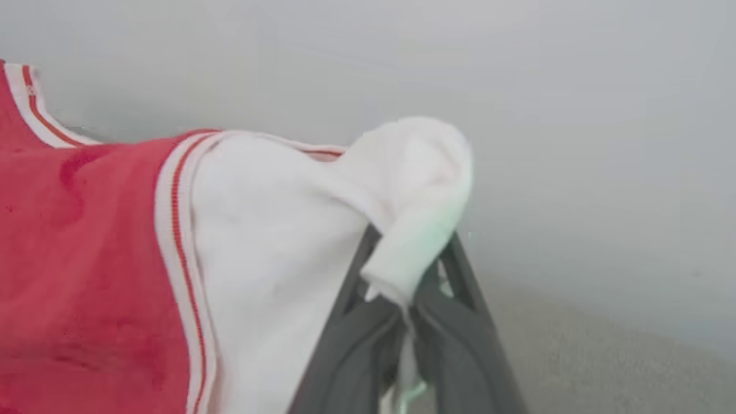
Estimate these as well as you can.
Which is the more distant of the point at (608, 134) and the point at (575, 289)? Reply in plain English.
The point at (575, 289) is farther.
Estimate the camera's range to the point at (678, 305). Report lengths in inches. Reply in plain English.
Depth: 24.2 inches.
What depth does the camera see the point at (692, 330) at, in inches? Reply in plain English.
About 24.8 inches.
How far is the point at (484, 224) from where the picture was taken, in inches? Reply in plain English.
Estimated at 25.6 inches.
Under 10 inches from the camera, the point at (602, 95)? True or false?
False.
